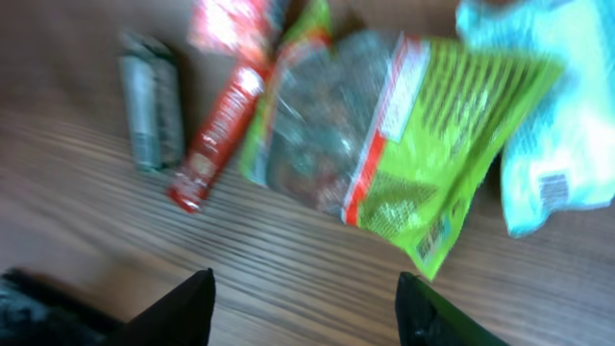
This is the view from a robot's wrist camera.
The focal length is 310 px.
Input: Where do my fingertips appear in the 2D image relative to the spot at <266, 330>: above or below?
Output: above
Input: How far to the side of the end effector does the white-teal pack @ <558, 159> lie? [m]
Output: 0.123 to the right
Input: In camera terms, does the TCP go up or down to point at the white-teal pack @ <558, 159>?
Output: up
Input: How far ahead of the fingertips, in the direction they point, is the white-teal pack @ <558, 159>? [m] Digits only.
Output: 0.068
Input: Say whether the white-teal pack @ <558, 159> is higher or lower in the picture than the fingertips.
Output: higher
